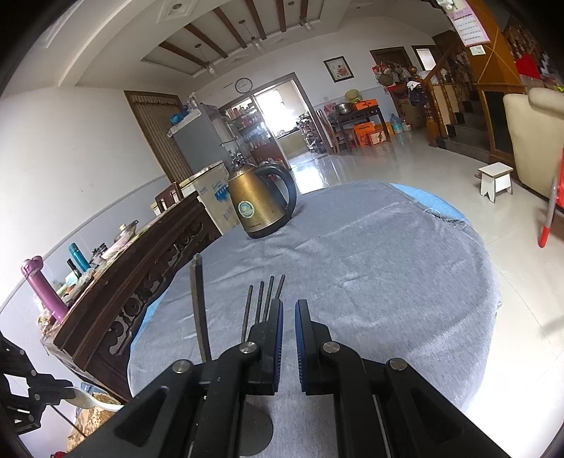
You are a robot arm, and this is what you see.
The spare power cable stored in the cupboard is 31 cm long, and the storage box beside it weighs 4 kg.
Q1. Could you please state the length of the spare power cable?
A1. The spare power cable is 31 cm long.

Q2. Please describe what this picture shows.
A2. The picture shows a brass-coloured kettle with a black handle on a table covered with a grey cloth, with black gripper parts in the foreground and a furnished home interior behind.

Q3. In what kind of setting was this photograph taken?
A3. It was taken indoors, in what appears to be a home.

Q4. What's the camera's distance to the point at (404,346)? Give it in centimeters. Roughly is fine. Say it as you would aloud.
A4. twenty-one centimetres

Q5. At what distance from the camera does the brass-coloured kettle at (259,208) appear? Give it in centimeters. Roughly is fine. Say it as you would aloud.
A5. sixty-one centimetres

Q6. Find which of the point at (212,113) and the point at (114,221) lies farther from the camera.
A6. the point at (212,113)

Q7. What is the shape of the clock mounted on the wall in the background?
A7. The clock is round.

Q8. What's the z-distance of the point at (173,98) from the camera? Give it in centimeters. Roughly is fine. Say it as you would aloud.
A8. two hundred eighty-seven centimetres

